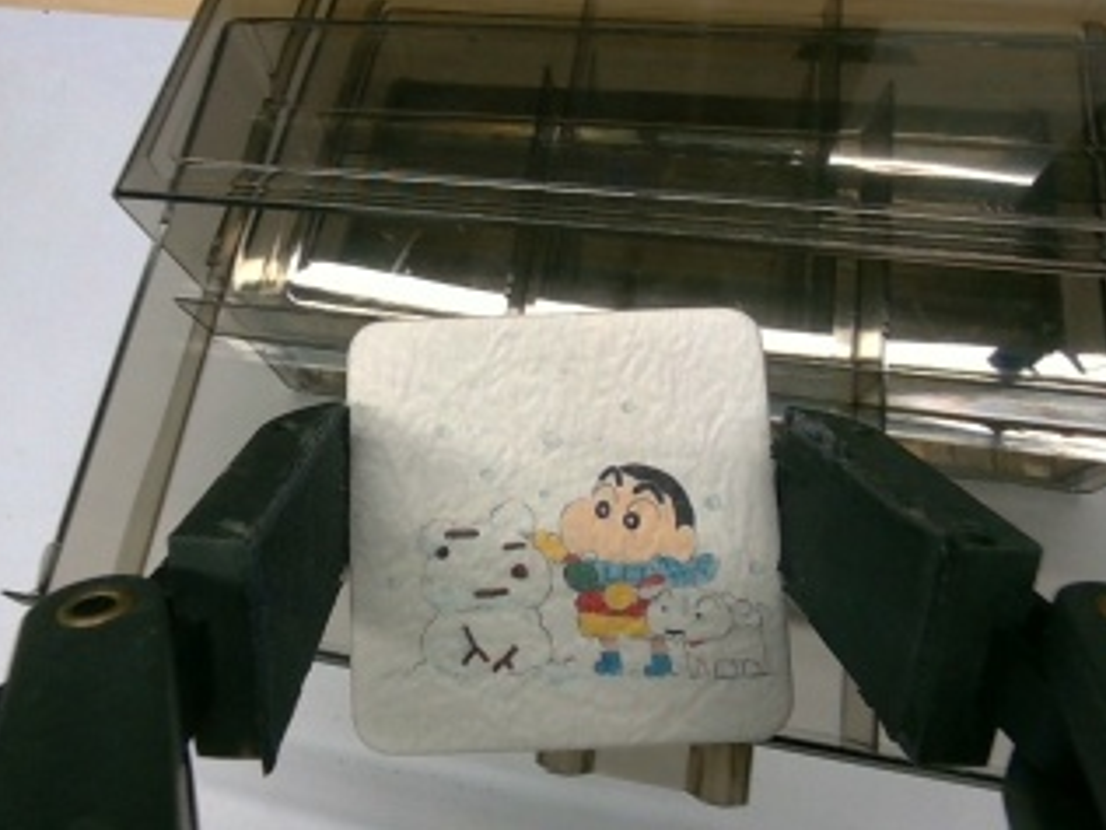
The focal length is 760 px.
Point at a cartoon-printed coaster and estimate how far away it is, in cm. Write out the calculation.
Location: (572, 611)
Edge pixels: (557, 315), (574, 746)
Apparent size = sqrt((574 - 557)**2 + (746 - 315)**2) = 431 px
Actual size ~ 5.0 cm
Depth = focal length * actual size / apparent size = 760 * 5.0 / 431 = 8.8 cm
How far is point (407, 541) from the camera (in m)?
0.092
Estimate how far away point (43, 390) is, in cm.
26.2
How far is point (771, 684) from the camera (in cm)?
8.6
